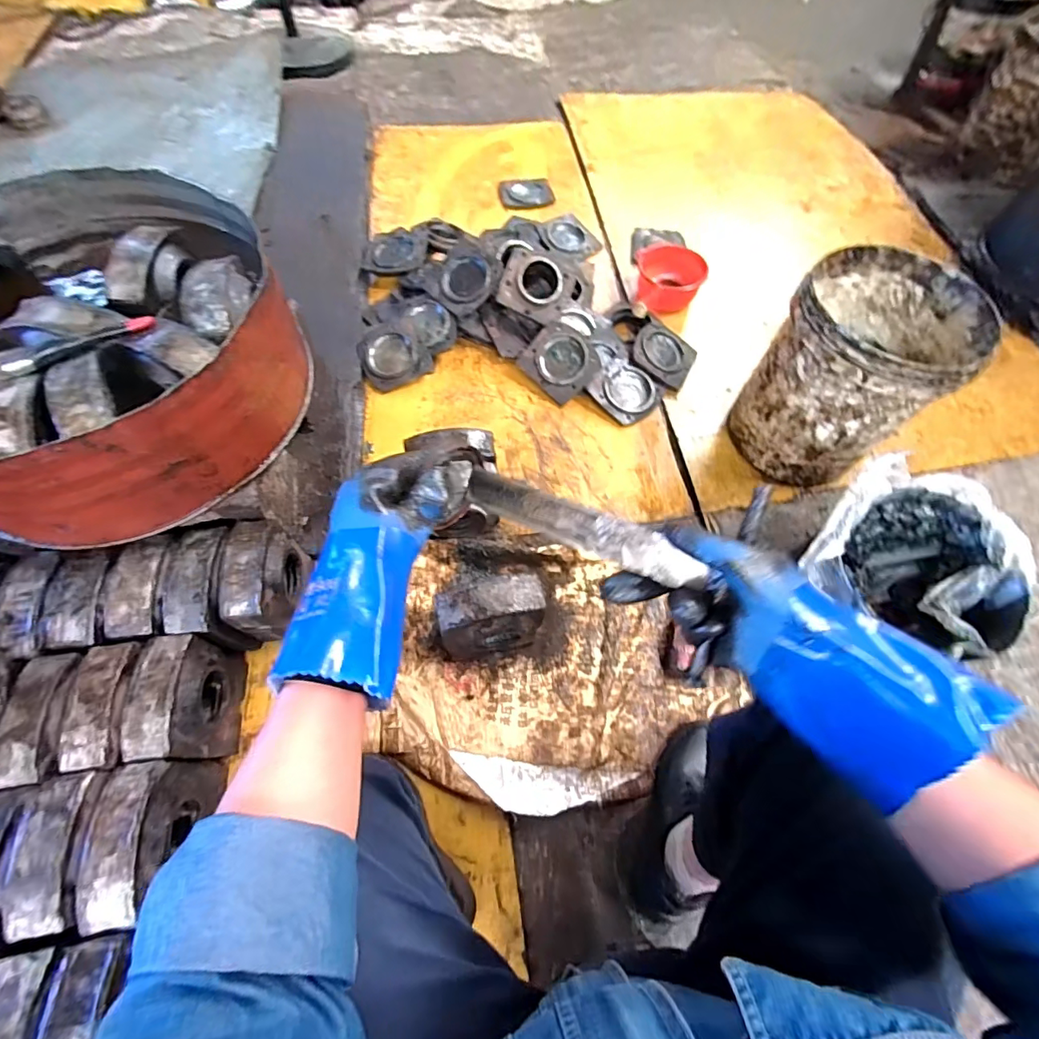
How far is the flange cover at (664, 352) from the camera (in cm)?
106.1
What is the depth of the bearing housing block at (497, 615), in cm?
73.3
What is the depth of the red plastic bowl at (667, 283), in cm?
115.8
